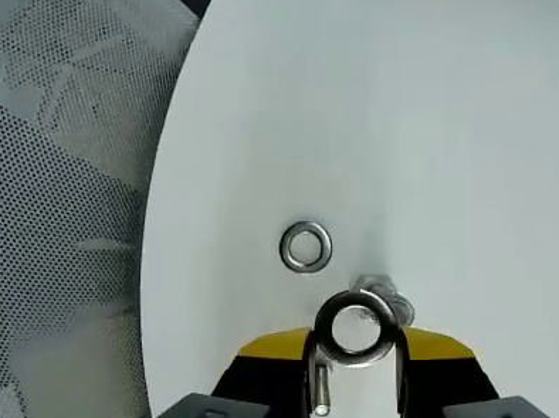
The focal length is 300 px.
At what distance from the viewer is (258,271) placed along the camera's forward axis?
21.0 cm

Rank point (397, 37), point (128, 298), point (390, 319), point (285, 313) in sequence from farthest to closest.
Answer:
1. point (128, 298)
2. point (397, 37)
3. point (285, 313)
4. point (390, 319)

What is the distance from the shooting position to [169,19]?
23.6cm

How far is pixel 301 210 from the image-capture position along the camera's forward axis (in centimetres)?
21.2

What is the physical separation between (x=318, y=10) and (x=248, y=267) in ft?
0.778

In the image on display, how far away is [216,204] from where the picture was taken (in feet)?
0.728

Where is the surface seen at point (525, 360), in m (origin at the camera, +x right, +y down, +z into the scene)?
(0.201, 0.137, 0.167)

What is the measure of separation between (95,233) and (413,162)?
0.885ft

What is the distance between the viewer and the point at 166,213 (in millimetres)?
227

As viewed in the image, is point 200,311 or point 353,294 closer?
point 353,294

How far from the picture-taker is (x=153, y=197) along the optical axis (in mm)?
231

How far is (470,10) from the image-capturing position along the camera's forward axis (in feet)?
0.721

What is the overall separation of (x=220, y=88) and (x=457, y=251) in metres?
0.231

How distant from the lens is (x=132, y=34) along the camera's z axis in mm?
212

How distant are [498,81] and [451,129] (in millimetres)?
84

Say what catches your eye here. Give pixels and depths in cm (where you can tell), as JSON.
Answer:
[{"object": "white worktop", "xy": [468, 146], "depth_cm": 20.1}, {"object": "stud", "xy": [373, 284]}]

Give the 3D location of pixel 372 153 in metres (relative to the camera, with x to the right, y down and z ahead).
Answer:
(0.068, -0.041, 0.211)

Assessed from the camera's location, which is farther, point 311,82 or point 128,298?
point 128,298
